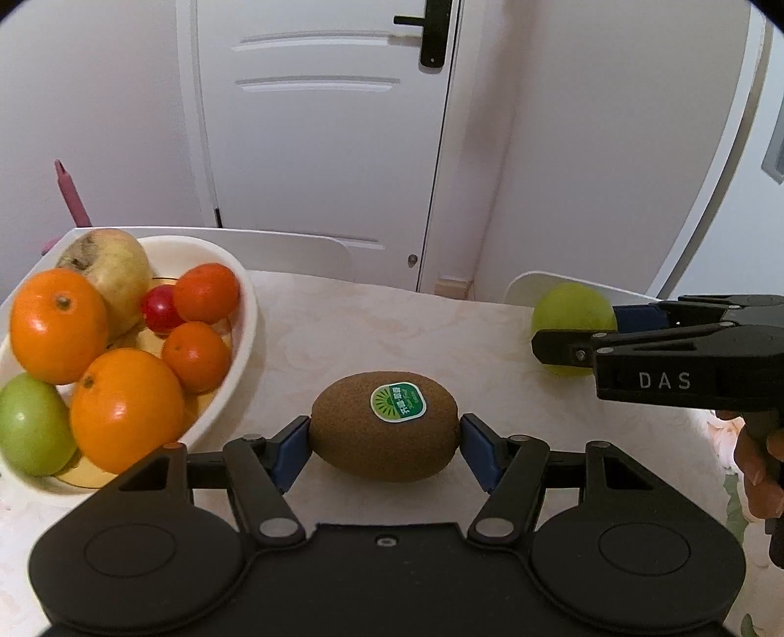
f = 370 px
**For my lab report, what is the width of the brown kiwi, in m? Answer in a sentence.**
To fit around the brown kiwi, the fingers should spread 0.058 m.

**Tell me: the apple located at [159, 312] or the white fruit bowl, which is nearer the camera? Answer in a sentence.**
Between the apple located at [159, 312] and the white fruit bowl, the one closer to the camera is the apple.

**Can you tell me whether the brown kiwi or the green fruit located at [573, 306] is closer to the camera? Answer in a sentence.**
Of the brown kiwi and the green fruit located at [573, 306], the one in front from the camera's view is the brown kiwi.

